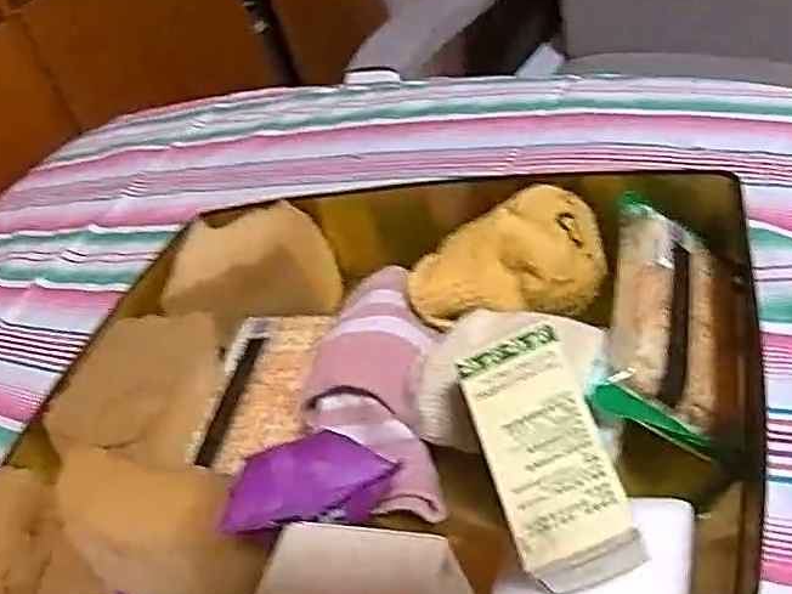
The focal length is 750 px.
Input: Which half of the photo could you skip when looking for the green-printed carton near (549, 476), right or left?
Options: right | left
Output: left
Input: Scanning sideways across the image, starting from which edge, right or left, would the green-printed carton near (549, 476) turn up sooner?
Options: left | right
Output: right
